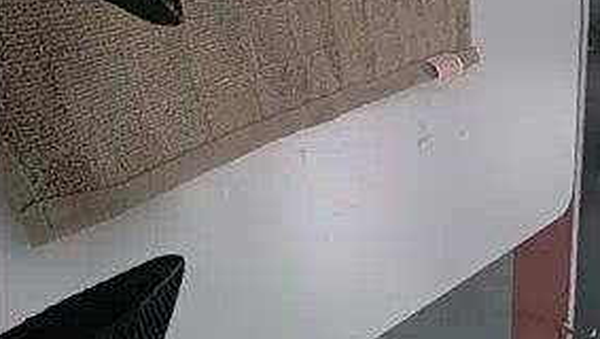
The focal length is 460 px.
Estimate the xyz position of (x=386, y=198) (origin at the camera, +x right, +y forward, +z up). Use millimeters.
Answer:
(63, 327, -20)

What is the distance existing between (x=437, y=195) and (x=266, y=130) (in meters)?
0.18

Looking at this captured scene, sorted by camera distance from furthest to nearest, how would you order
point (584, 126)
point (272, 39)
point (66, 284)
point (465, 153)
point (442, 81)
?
point (584, 126), point (465, 153), point (442, 81), point (272, 39), point (66, 284)

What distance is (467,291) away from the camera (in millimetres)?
1978

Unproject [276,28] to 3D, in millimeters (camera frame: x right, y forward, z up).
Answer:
(-12, 252, 78)

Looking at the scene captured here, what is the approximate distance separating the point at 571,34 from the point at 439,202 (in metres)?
0.30

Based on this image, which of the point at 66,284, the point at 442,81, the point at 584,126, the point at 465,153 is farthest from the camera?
the point at 584,126

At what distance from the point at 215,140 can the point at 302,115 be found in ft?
0.18

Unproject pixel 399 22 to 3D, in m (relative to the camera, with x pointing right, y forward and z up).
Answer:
(0.069, 0.308, 0.103)

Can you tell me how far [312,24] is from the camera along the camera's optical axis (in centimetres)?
26.5

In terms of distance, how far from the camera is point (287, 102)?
0.862ft

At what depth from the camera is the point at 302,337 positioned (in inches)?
11.65

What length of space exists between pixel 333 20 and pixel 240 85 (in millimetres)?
75

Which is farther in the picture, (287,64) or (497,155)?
(497,155)

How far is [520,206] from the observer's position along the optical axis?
46.5 cm

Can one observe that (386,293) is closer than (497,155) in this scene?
Yes

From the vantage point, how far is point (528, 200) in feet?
1.56

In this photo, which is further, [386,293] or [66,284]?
[386,293]

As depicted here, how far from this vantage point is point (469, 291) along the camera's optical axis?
198.6cm

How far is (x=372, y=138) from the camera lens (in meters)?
0.31

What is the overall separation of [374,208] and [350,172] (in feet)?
0.12

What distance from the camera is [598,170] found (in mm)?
3014

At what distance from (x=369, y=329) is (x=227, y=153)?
0.580 ft
